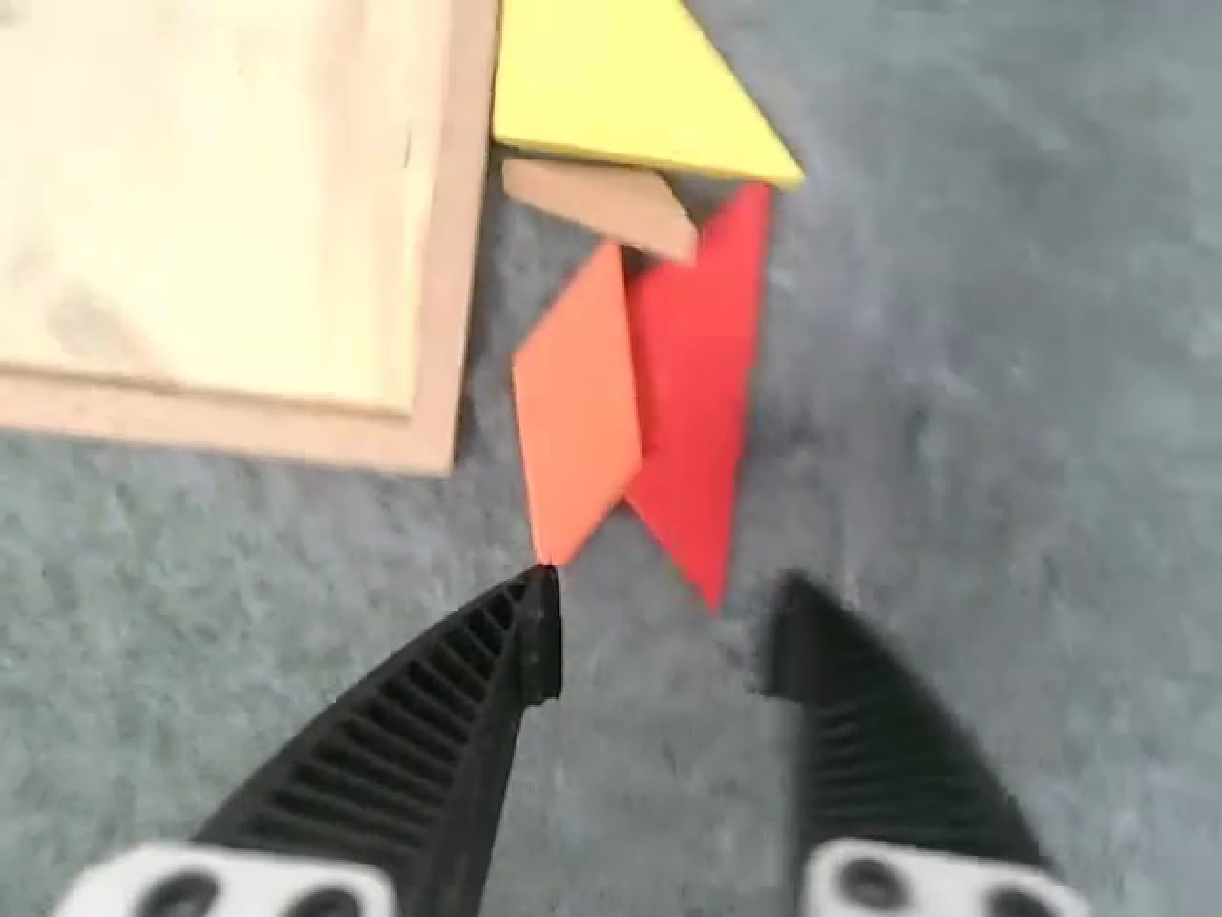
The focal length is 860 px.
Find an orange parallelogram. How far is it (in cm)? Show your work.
Location: (577, 413)
Edge pixels: (514, 410), (635, 397)
Span in pixels = √((635 − 514)² + (410 − 397)²) = 122 px
Physical span ≈ 2.7 cm
Distance = focal length × physical span / span in pixels = 860 × 2.7 / 122 = 19.0 cm
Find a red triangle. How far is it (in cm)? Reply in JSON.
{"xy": [701, 409], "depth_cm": 19.7}
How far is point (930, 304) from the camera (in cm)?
20.7
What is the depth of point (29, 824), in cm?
19.1
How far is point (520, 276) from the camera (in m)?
0.19
